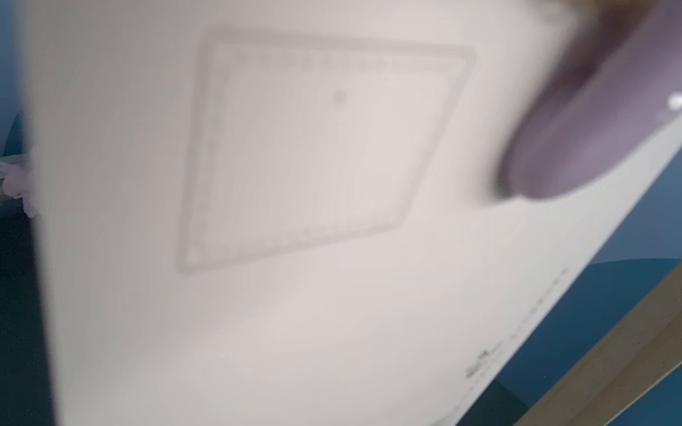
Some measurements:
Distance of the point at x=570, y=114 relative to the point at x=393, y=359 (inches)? 2.1 inches
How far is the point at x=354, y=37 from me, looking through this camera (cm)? 4.3 centimeters
